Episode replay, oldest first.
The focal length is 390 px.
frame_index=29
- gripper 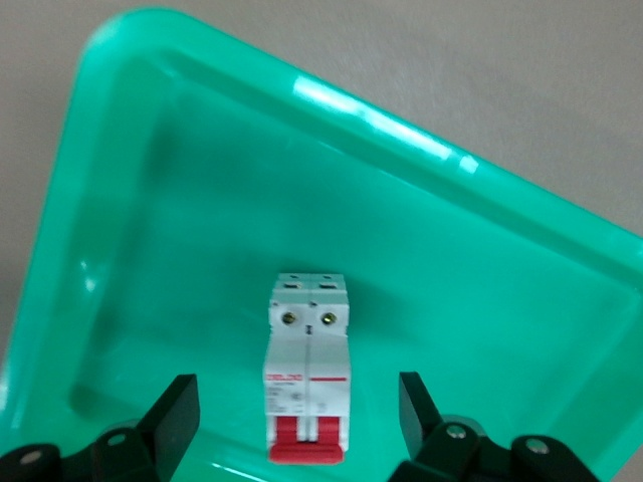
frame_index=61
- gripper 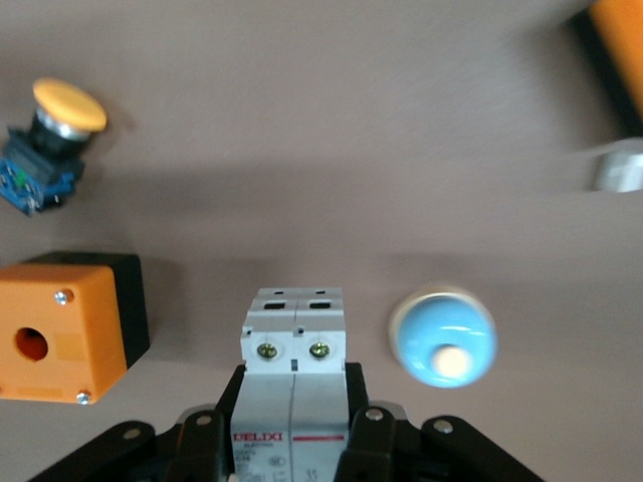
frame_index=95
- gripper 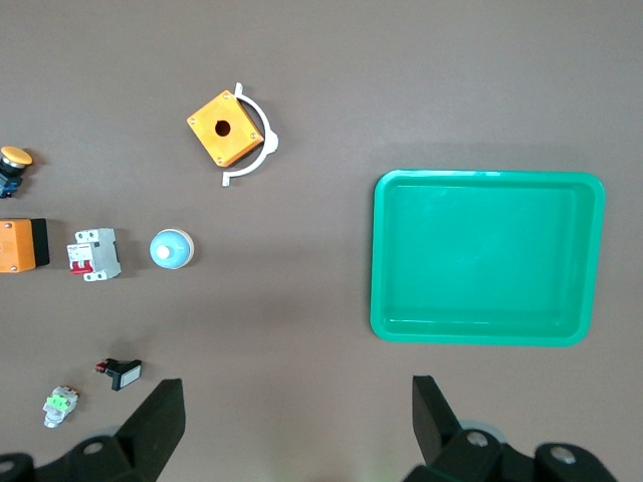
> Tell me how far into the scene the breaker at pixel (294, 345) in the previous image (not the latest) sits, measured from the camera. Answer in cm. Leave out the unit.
13.9
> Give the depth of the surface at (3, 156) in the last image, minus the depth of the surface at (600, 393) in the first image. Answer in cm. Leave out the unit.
36.1
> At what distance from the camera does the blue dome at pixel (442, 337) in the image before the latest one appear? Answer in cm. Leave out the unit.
22.8
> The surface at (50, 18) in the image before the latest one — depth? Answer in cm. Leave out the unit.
23.9
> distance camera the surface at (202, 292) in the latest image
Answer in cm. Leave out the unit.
63.2
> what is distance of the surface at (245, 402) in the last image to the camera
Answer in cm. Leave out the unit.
65.8
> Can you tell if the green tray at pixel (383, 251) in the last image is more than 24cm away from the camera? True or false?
True
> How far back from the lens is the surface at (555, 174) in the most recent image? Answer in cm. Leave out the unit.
55.7
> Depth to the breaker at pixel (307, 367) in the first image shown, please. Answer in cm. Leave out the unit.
15.7
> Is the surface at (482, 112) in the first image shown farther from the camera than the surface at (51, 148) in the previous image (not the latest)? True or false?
False
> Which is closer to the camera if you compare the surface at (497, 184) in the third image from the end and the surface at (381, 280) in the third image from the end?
surface at (497, 184) in the third image from the end
